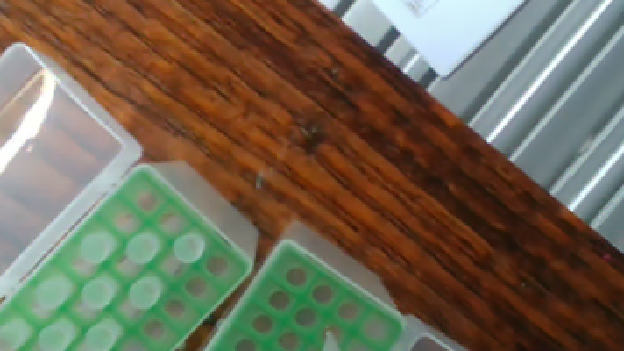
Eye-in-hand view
The estimated depth of point <42, 239> from the camera is 462 millimetres.
Point <500, 213> has a depth from the camera of 575 millimetres.
Measured from the camera, point <418, 171> is 573 millimetres away.
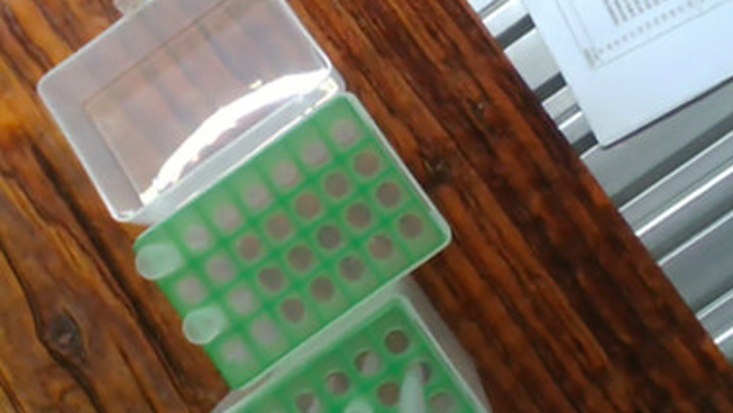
The estimated depth of point <84, 57> from the camera is 445 millimetres.
Point <592, 169> has a depth from the camera of 525 millimetres.
Measured from the camera, point <507, 268> is 530 millimetres away.
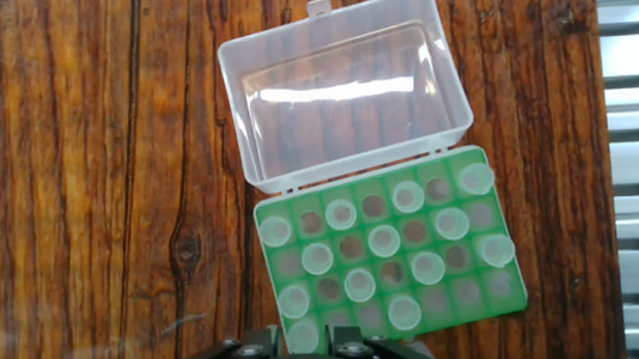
The estimated depth of point <394, 201> from the camera is 266 millimetres.
Point <284, 164> has a depth from the camera of 402 millimetres.
Measured from the camera, point <565, 48> is 408 millimetres away.
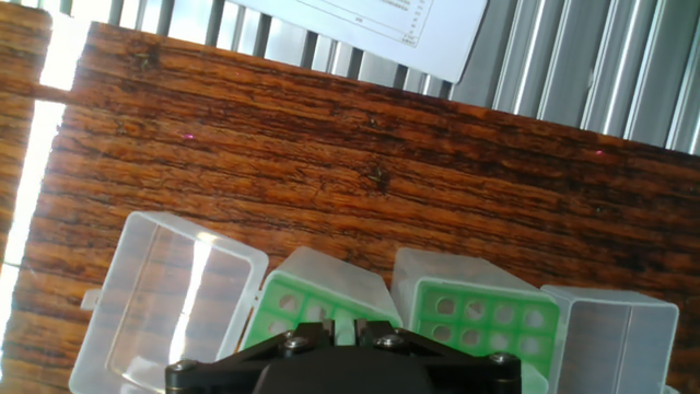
The estimated depth of point <318, 69> from the camera is 415 millimetres.
Point <172, 50> has a depth from the camera of 408 millimetres.
Measured from the camera, point <1, 99> is 405 millimetres away.
